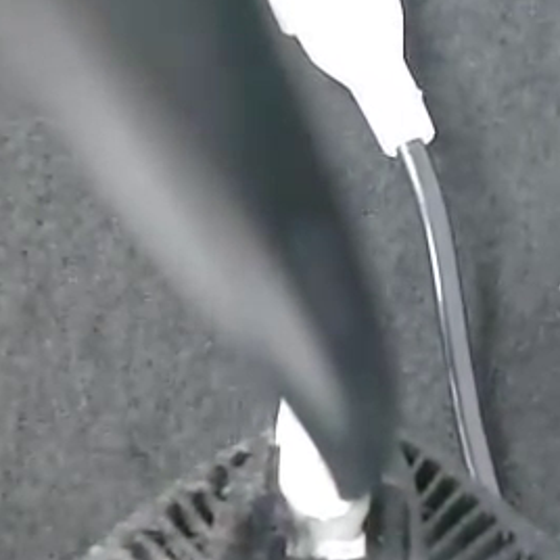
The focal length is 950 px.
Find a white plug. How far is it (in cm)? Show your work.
Pixel: (333, 1)
Endpoints: (298, 40), (402, 16)
Apparent span = √((402 − 298)² + (40 − 16)²) = 107 px
Actual span ≈ 2.0 cm
Depth = focal length × actual span ÷ apparent span = 950 × 2.0 ÷ 107 = 17.8 cm
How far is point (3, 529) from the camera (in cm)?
18.1
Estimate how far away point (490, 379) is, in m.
0.175
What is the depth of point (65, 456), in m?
0.180
